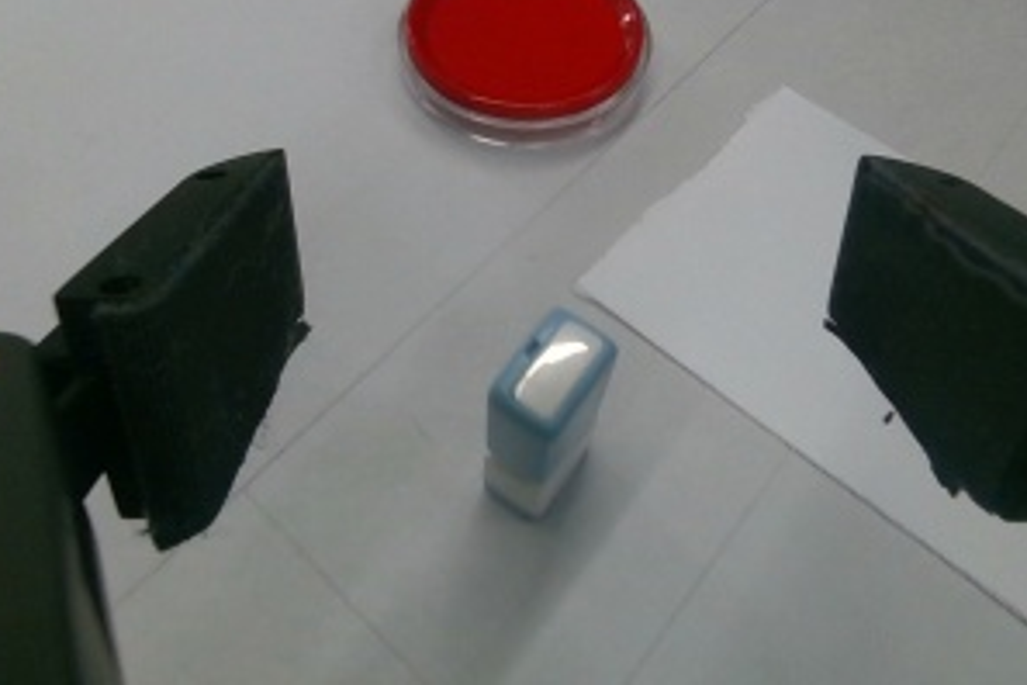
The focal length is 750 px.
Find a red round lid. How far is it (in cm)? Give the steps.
Pixel: (527, 22)
Edges: (406, 48), (643, 21)
Size in the image = sqrt((643 - 406)^2 + (48 - 21)^2) = 239 px
Real size ≈ 7.6 cm
Depth = focal length * real size / size in the image = 750 * 7.6 / 239 = 23.8 cm
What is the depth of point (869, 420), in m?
0.189
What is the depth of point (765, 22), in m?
0.263
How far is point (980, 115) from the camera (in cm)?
24.5
